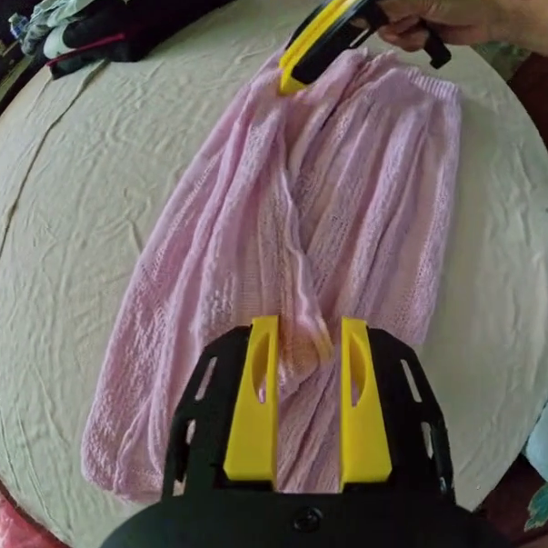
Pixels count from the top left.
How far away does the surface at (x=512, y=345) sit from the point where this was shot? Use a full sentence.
Measured from the camera, the surface at (x=512, y=345) is 17.6 centimeters away.

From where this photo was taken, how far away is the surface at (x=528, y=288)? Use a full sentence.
The estimated depth of the surface at (x=528, y=288) from the camera is 18.8 centimeters.

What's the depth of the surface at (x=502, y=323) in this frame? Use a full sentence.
In camera coordinates, the surface at (x=502, y=323) has a depth of 18.2 centimeters.

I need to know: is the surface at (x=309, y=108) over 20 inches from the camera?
no

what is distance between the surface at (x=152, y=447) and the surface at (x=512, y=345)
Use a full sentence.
The segment joining the surface at (x=152, y=447) and the surface at (x=512, y=345) has a length of 35.4 centimeters.

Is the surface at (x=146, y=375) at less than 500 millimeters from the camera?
yes

